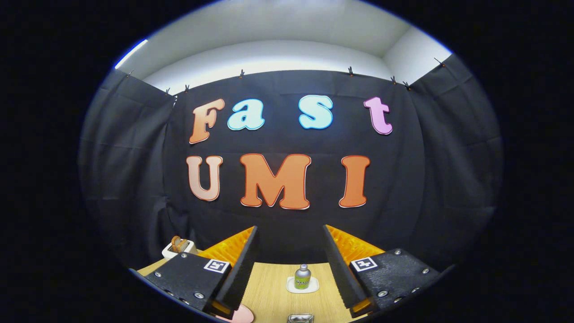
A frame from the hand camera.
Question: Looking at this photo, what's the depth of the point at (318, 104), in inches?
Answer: About 29.0 inches from the camera.

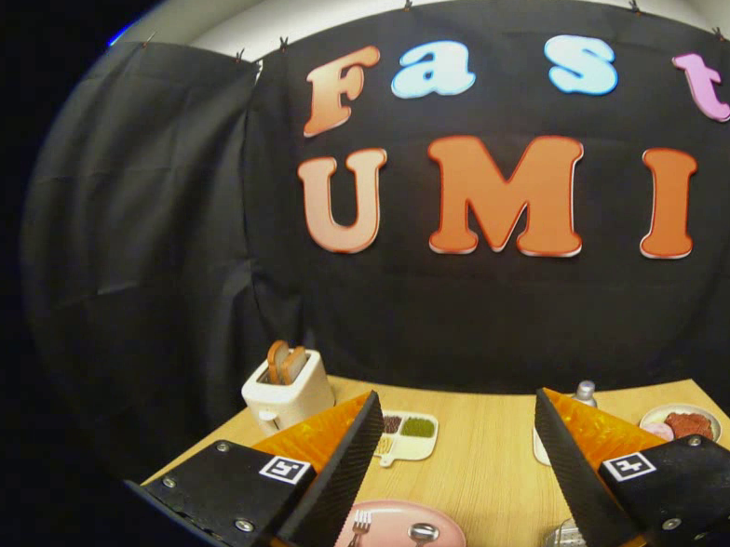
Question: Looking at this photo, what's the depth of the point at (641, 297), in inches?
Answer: About 19.2 inches from the camera.

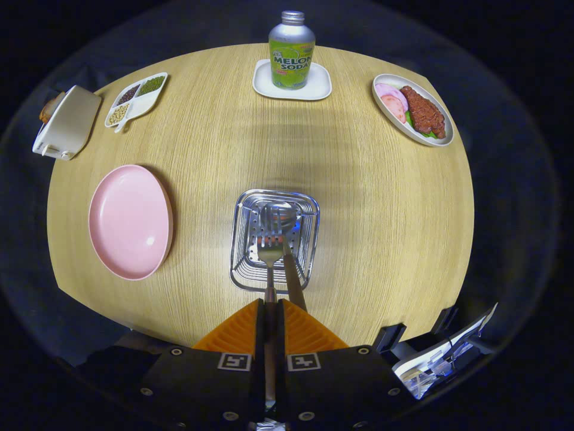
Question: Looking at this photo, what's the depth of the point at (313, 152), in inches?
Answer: About 10.9 inches from the camera.

